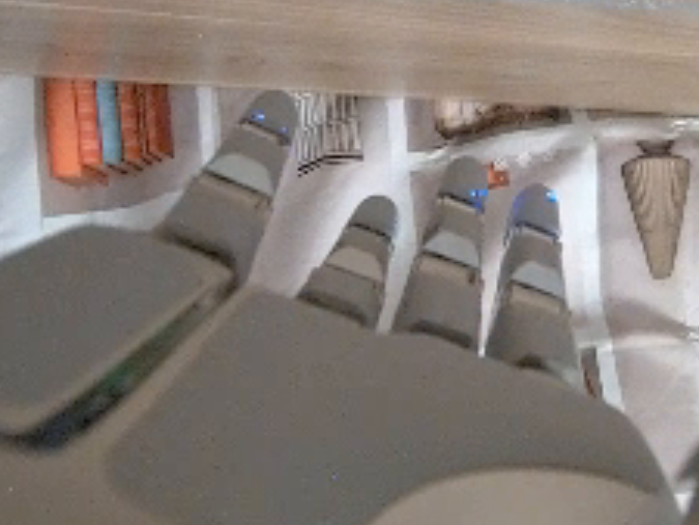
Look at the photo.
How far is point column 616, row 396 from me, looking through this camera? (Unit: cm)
Roughly 65.6 centimeters from the viewpoint.

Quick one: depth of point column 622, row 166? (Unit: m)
About 0.666 meters.

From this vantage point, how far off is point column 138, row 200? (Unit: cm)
68.8 centimeters, roughly.

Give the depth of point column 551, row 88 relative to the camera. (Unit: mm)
612 millimeters or so.

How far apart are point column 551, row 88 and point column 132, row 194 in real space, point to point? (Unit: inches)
They're about 15.6 inches apart.

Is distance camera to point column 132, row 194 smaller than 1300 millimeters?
Yes

